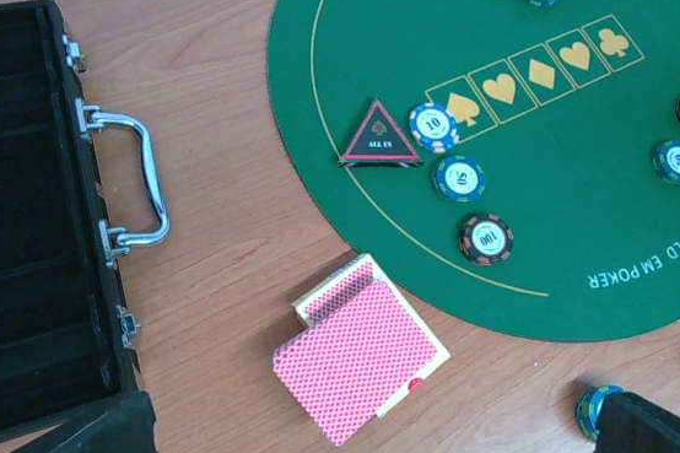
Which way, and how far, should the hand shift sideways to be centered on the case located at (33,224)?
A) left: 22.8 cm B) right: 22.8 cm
A) left: 22.8 cm

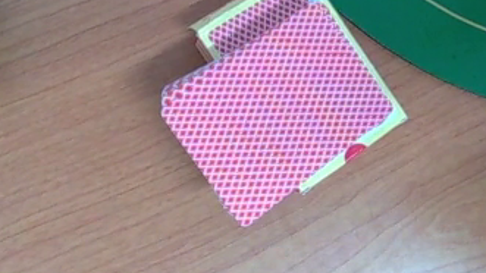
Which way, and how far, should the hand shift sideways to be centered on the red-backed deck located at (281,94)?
right: 1.5 cm

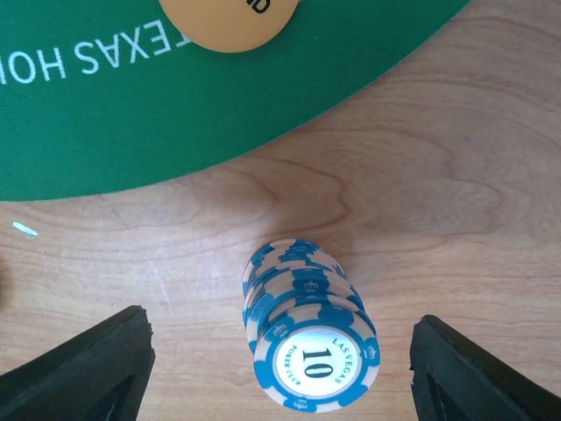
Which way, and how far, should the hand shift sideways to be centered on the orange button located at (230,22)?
left: 1.9 cm

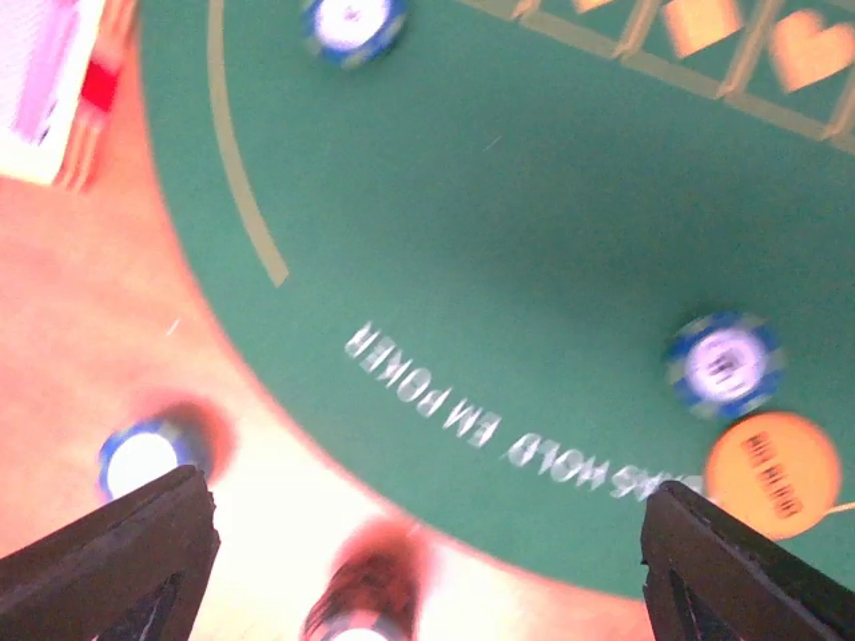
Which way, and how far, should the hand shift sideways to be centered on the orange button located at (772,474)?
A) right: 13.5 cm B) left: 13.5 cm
A) right: 13.5 cm

